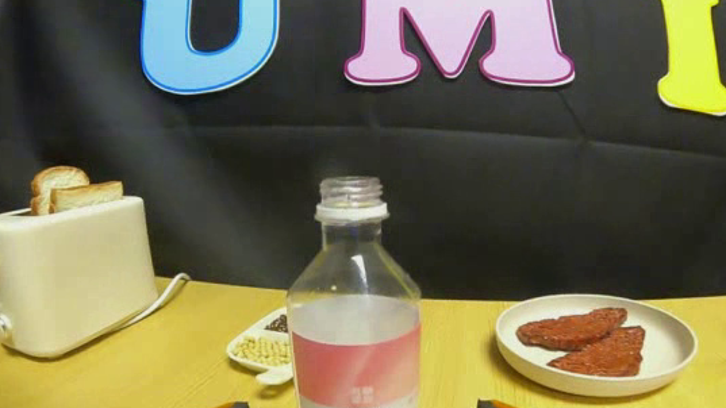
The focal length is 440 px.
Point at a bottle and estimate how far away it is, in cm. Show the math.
Position in the image: (354, 291)
Edges: (292, 341), (419, 341)
Span in pixels = 419 − 292 = 127 px
True span ≈ 5.0 cm
Depth = focal length × true span ÷ span in pixels = 440 × 5.0 ÷ 127 = 17.3 cm
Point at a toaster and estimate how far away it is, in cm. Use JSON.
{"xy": [66, 264], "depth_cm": 39.3}
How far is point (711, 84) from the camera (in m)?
0.52
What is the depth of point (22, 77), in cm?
76.0
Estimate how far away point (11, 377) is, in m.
0.32
